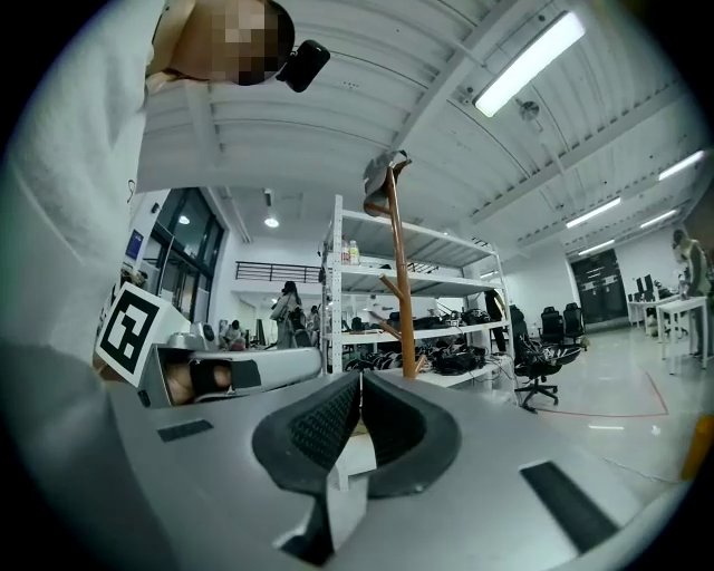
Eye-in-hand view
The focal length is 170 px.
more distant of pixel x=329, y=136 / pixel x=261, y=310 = Pixel x=261, y=310.
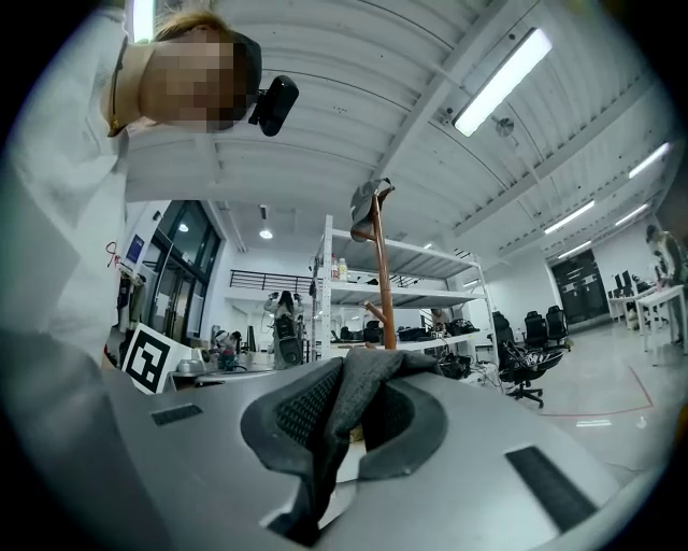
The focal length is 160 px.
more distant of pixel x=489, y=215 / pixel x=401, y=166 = Pixel x=489, y=215.
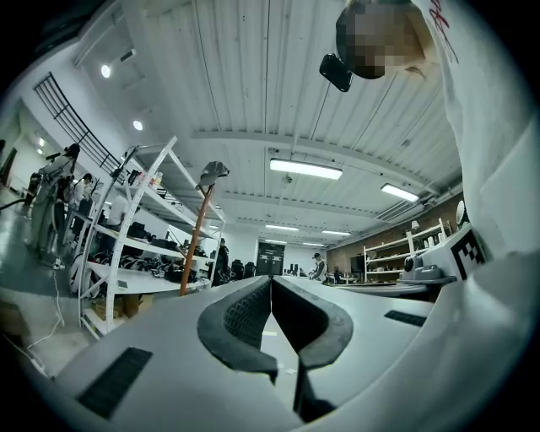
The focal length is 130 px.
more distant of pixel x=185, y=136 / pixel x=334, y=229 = Pixel x=334, y=229.
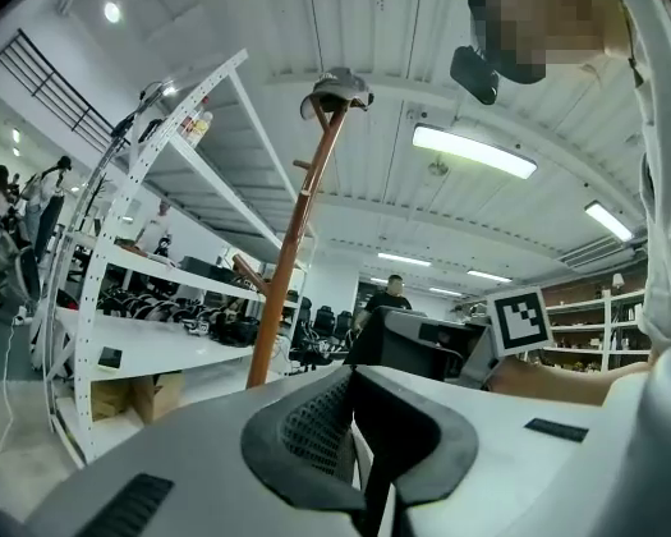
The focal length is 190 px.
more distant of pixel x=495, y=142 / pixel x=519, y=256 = Pixel x=519, y=256.
